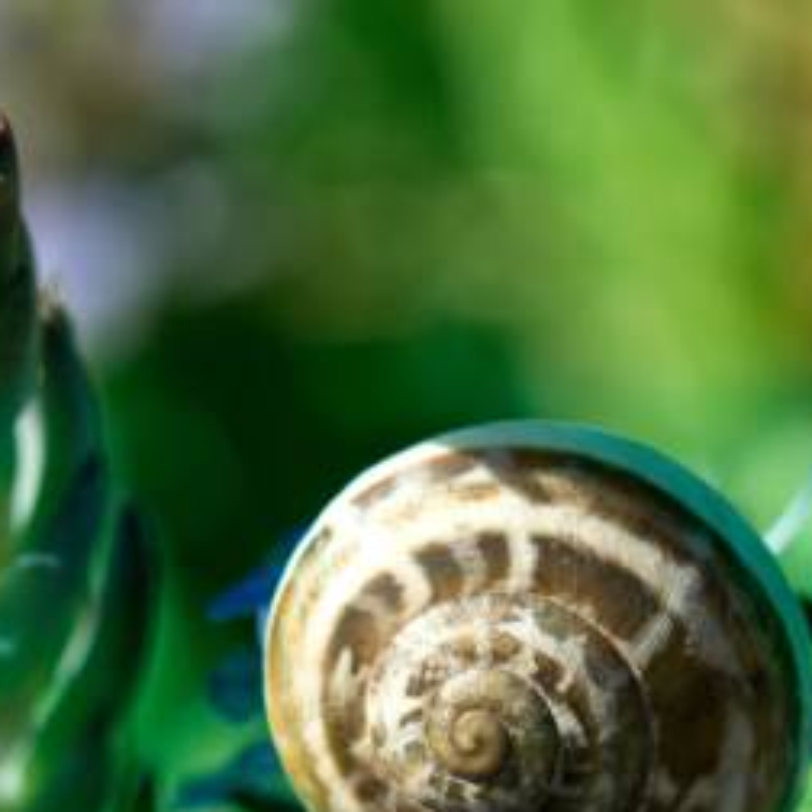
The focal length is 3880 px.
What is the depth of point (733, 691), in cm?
12.8
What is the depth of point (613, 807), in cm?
12.9
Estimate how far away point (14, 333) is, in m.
0.134
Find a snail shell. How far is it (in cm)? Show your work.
Pixel: (546, 668)
Endpoints: (281, 591), (810, 752)
Size in the image = sqrt((810 - 281)**2 + (752 - 591)**2) = 553 px
Physical size ~ 1.8 cm
Distance = focal length * physical size / size in the image = 3880 * 1.8 / 553 = 12.6 cm
